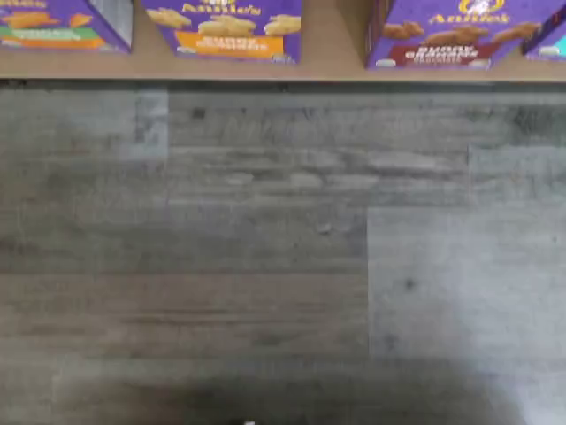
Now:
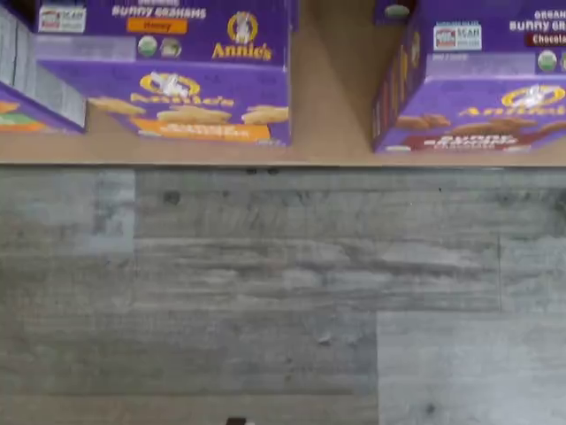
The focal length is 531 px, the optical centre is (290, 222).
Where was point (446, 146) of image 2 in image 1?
[423, 59]
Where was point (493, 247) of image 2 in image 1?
[463, 154]
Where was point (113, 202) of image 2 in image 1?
[150, 116]
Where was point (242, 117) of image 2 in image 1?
[265, 27]
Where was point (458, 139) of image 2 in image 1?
[432, 50]
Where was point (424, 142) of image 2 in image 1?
[406, 55]
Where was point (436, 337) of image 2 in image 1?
[415, 227]
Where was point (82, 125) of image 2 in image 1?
[129, 44]
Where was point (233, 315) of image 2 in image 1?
[250, 210]
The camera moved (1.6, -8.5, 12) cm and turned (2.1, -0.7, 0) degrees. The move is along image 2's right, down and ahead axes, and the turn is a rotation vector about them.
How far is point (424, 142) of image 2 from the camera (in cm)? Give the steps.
Same point in image 1: (406, 55)
Lens distortion: small
With the camera's turn undone = (406, 55) rotated by (-2.1, 0.7, 0) degrees = (412, 76)
Disparity in y = 76 - 142 = -66 px
Pixels from centre = 76 - 222 = -146 px
Depth = (focal length * move down - pixels from centre * move ahead) / disparity = (531 * (-8.5) - (-146) * 12) / (-66) = (-4513.5 - (-1752)) / (-66) = -2761.5 / (-66) = 41.8 cm
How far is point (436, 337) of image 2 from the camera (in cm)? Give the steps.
Same point in image 1: (415, 227)
Lens distortion: small
With the camera's turn undone = (415, 227) rotated by (-2.1, 0.7, 0) degrees = (422, 247)
Disparity in y = 247 - 337 = -90 px
Pixels from centre = 247 - 222 = 25 px
Depth = (focal length * move down - pixels from centre * move ahead) / disparity = (531 * (-8.5) - 25 * 12) / (-90) = (-4513.5 - 300) / (-90) = -4813.5 / (-90) = 53.5 cm
